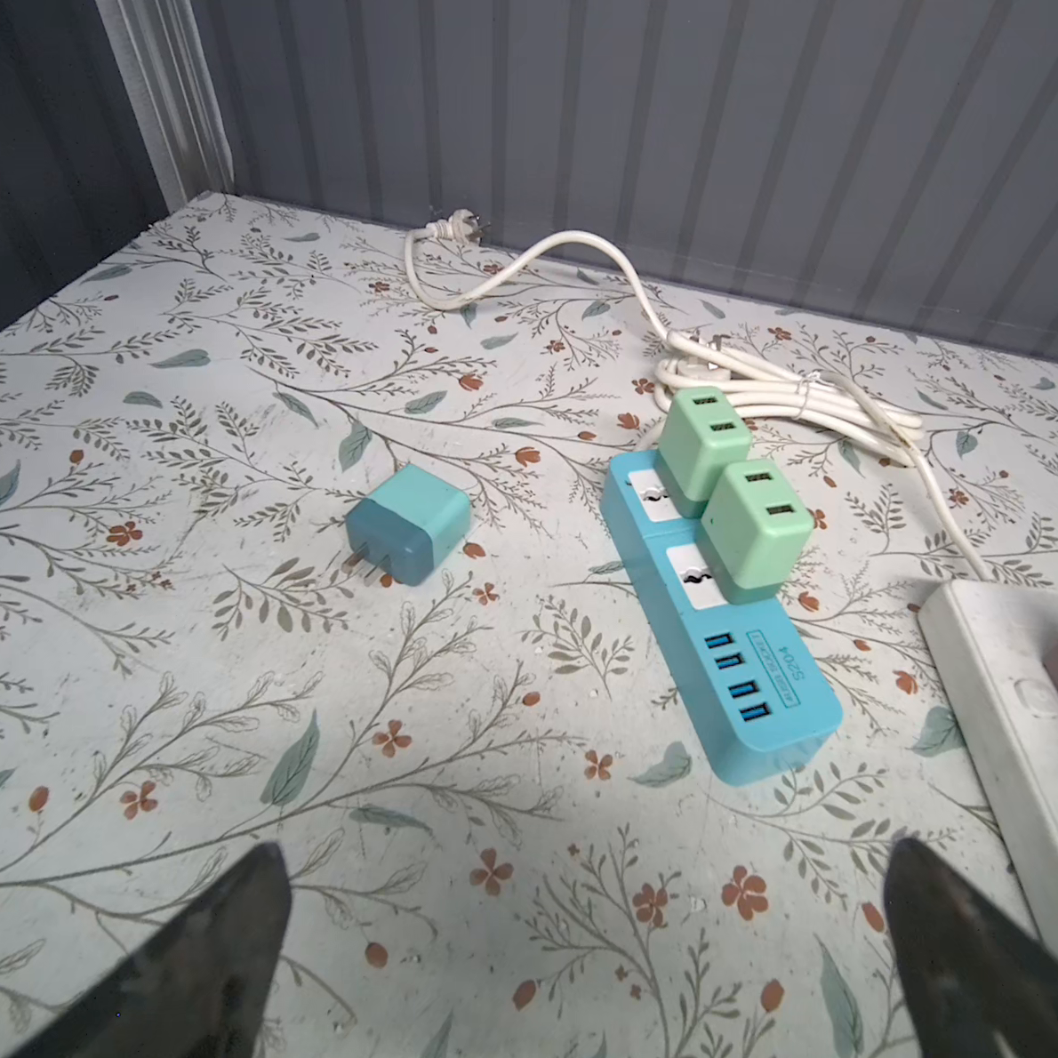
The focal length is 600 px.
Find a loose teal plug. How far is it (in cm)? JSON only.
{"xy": [409, 525], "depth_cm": 27.5}
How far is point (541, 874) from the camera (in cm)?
21.7
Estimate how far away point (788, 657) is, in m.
0.25
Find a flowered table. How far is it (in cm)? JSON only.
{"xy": [7, 647], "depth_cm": 24.4}
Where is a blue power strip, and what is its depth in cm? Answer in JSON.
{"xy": [747, 683], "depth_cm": 24.3}
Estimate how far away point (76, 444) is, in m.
0.32
